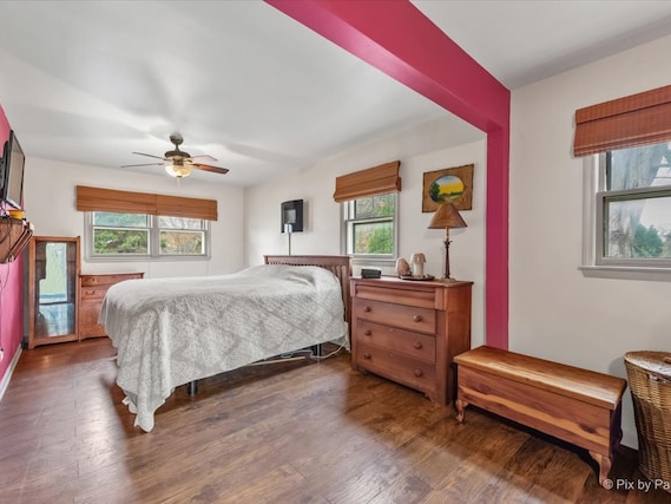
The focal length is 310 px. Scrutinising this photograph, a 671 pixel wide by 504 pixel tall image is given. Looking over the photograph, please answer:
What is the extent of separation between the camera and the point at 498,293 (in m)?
2.38

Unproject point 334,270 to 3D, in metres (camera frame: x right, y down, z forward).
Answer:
(-0.01, 0.23, 3.82)

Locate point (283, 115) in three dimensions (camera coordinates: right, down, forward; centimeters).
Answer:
(-46, -122, 281)

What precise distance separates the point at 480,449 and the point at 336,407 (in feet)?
3.18

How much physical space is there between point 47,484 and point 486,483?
215cm

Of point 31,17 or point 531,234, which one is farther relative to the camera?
point 531,234

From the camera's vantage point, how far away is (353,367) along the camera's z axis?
3.04 meters

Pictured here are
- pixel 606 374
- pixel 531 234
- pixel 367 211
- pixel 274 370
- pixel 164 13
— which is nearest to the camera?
pixel 164 13

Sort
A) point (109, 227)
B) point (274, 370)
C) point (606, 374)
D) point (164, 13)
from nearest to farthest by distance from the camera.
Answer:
point (164, 13) → point (606, 374) → point (274, 370) → point (109, 227)

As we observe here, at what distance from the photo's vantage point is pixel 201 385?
2737mm

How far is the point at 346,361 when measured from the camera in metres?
3.32

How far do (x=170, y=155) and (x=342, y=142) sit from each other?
1.77 meters

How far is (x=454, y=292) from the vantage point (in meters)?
2.37

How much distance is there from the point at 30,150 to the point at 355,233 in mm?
4015

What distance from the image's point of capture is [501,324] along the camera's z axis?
2.37 m

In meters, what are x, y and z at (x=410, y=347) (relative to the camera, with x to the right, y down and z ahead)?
(0.60, 0.76, 2.51)

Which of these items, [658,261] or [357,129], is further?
[357,129]

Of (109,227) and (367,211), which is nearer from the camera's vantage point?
(367,211)

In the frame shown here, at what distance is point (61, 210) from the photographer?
4.27 m

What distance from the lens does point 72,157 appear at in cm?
404

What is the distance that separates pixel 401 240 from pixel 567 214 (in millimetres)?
1428

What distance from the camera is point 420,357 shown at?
96.3 inches

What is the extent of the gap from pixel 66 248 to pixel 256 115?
131 inches
